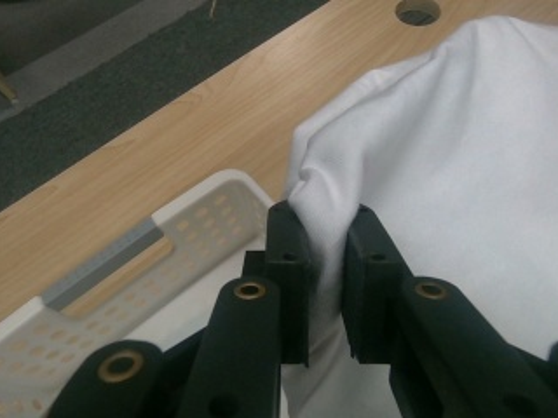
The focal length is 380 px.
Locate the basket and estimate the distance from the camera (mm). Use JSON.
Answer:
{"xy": [206, 213], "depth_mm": 256}

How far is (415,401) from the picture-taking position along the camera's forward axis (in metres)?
0.066

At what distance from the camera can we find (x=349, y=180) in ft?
0.311

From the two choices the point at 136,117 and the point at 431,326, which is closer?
the point at 431,326

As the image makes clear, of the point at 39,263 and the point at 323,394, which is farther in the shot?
the point at 39,263

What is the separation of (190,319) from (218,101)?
219mm

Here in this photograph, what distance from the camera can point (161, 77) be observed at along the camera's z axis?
4.109 feet

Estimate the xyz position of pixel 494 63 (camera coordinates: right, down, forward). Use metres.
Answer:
(0.076, -0.052, 0.133)

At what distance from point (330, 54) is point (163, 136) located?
196mm

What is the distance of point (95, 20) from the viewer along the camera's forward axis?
1.431 meters

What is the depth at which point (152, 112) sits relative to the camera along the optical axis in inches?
46.82

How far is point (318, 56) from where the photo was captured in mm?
404

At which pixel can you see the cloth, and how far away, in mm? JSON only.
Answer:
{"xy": [485, 164], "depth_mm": 118}

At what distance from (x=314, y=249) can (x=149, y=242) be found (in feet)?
0.569

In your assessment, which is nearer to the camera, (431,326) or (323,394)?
(431,326)

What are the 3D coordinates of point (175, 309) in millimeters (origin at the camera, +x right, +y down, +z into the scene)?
(-81, 78, 294)

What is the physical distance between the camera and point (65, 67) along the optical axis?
4.358ft

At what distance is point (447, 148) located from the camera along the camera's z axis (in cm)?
11.4

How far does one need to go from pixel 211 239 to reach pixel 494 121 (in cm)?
20.2
